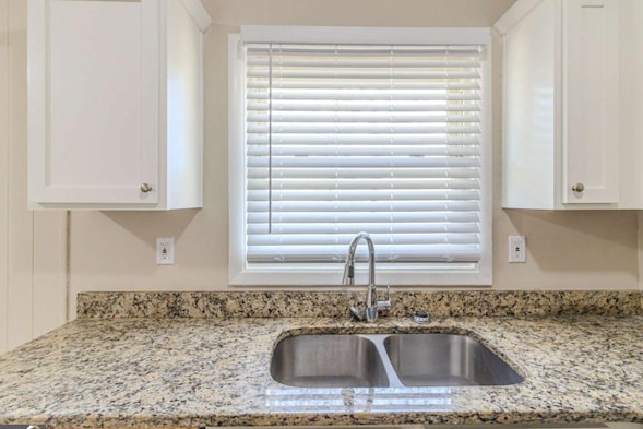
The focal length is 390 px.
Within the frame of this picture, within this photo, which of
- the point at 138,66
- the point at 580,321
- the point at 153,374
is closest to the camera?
the point at 153,374

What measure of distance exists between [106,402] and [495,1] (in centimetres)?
206

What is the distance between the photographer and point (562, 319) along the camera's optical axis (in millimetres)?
1624

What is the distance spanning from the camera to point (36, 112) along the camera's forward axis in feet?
4.32

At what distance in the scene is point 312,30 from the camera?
1686mm

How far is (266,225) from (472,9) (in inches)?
52.1

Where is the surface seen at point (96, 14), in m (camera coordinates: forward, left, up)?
(1.32, 0.76, 0.67)

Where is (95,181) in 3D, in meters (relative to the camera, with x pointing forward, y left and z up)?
(1.33, 0.77, 0.11)

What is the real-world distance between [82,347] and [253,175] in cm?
89

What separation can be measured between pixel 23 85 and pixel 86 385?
1.36 m

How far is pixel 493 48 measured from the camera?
5.68 feet

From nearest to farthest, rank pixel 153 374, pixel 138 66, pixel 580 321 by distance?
1. pixel 153 374
2. pixel 138 66
3. pixel 580 321

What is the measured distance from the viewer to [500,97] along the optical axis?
1733mm

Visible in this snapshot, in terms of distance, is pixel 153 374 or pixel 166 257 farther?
pixel 166 257

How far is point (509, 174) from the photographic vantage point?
168 centimetres

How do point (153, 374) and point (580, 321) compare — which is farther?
point (580, 321)

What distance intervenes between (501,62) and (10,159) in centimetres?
218

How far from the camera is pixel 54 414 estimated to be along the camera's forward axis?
90cm

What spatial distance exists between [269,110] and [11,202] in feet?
3.84

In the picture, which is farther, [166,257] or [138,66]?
[166,257]

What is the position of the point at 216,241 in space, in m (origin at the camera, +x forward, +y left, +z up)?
(1.72, 0.46, -0.12)

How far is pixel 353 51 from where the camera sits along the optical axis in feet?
5.61

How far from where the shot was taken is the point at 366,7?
1.72 metres
